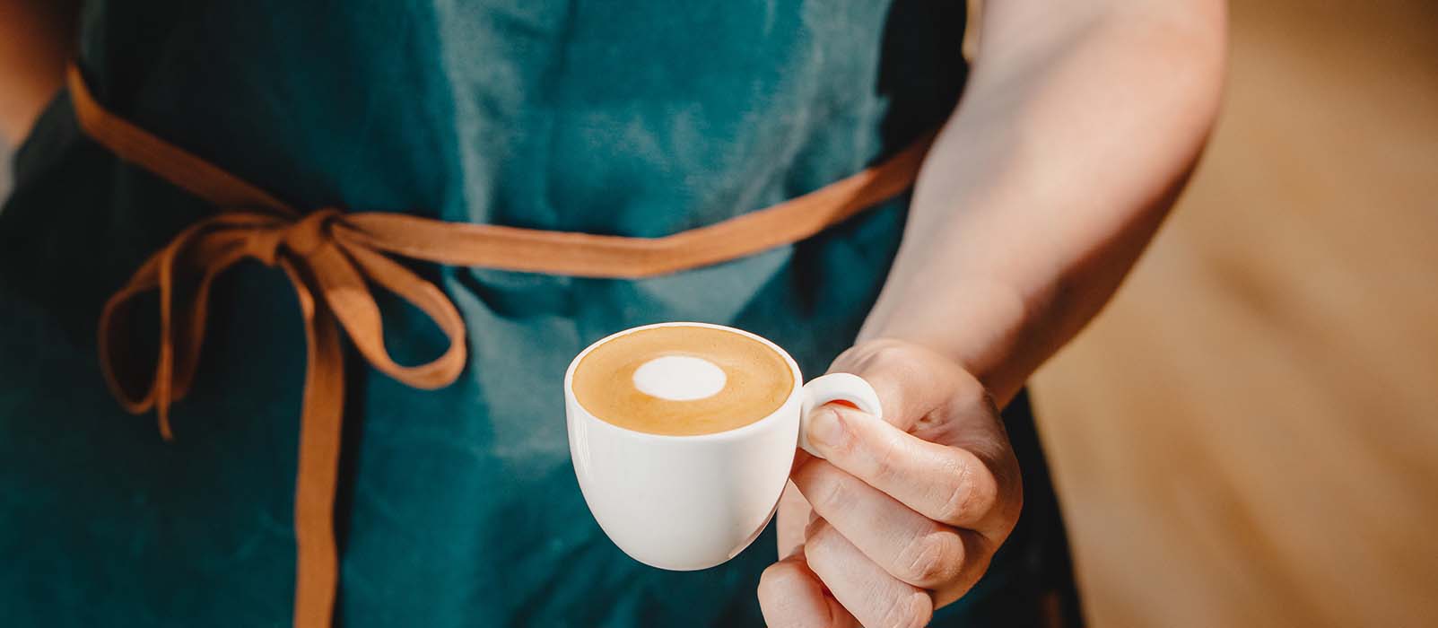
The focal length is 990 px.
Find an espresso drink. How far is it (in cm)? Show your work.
Pixel: (684, 379)
Endpoints: (574, 382), (793, 379)
Span in the image = sqrt((793 - 574)**2 + (382 - 379)**2) = 219 px
Physical span ~ 7.9 cm
Depth = focal length * physical span / span in the image = 990 * 7.9 / 219 = 35.7 cm
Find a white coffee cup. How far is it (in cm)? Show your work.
Pixel: (696, 470)
Endpoints: (590, 505), (880, 410)
Span in the image = sqrt((880 - 590)**2 + (505 - 410)**2) = 305 px
Physical span ~ 10.7 cm
Depth = focal length * physical span / span in the image = 990 * 10.7 / 305 = 34.7 cm
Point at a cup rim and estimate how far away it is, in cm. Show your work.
Pixel: (691, 439)
Endpoints: (564, 379), (803, 389)
Span in the image = sqrt((803 - 564)**2 + (389 - 379)**2) = 239 px
Physical span ~ 7.9 cm
Depth = focal length * physical span / span in the image = 990 * 7.9 / 239 = 32.7 cm
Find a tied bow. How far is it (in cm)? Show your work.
Pixel: (307, 269)
Endpoints: (102, 312), (441, 292)
Span in the image = sqrt((441 - 102)**2 + (312 - 292)**2) = 340 px
Physical span ~ 17.8 cm
Depth = focal length * physical span / span in the image = 990 * 17.8 / 340 = 51.8 cm
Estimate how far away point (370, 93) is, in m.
0.494
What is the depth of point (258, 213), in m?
0.541
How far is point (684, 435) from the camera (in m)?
0.326
